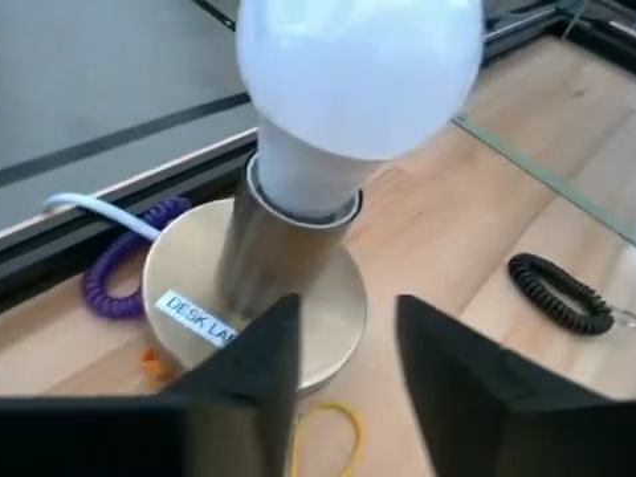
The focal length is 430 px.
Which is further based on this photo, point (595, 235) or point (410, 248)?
point (595, 235)

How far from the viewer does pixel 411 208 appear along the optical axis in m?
0.269

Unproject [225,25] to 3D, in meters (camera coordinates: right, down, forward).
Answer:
(-0.456, -1.049, 2.109)

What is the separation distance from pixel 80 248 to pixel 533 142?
0.344 m

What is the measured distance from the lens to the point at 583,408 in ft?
0.141

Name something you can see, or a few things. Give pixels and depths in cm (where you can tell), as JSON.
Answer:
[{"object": "purple coil", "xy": [130, 270], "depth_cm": 19.5}, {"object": "white-ball lamp", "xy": [335, 80], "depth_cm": 8.5}, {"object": "yellow rubber band", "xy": [329, 427]}]

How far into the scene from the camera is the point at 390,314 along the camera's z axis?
21.4cm

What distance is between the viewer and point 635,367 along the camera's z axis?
0.228 metres

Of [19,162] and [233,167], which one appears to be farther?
[19,162]

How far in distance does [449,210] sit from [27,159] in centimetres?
140.7

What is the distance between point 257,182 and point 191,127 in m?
1.537

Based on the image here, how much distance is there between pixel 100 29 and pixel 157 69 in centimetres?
37.0

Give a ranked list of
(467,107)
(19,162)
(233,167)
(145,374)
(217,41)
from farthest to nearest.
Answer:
(217,41) > (19,162) > (467,107) > (233,167) > (145,374)

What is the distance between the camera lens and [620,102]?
45.6cm

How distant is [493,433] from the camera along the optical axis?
61 mm

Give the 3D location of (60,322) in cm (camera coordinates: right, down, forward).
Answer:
(-10.6, 3.5, 17.3)

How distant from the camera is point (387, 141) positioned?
0.312ft

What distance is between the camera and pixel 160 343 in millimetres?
150
